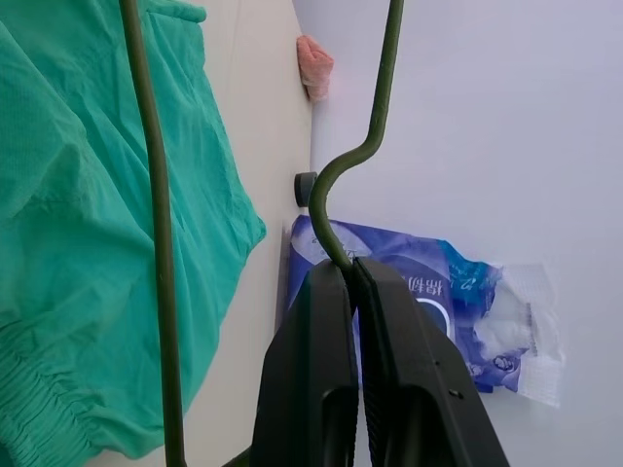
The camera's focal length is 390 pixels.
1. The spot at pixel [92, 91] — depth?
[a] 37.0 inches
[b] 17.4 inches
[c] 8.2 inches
c
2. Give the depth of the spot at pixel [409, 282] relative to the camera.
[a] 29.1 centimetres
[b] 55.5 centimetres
b
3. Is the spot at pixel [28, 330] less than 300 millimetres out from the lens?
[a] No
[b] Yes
b
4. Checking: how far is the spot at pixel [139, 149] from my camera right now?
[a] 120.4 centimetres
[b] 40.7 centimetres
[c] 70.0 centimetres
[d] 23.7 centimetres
d
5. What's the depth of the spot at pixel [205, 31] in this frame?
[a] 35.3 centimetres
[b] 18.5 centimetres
a
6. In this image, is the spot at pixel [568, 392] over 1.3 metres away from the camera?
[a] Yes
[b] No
b
